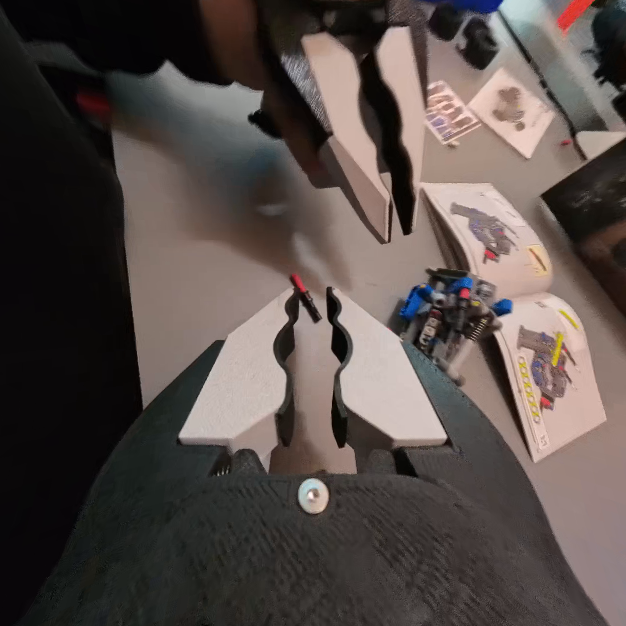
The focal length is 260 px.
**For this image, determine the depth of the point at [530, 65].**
Around 0.434 meters.

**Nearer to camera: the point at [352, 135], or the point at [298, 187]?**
It looks like the point at [352, 135] is nearer.

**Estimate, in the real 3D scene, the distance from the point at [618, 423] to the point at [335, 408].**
Looks like 0.283 meters.

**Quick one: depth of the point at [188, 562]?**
Depth: 0.042 meters.

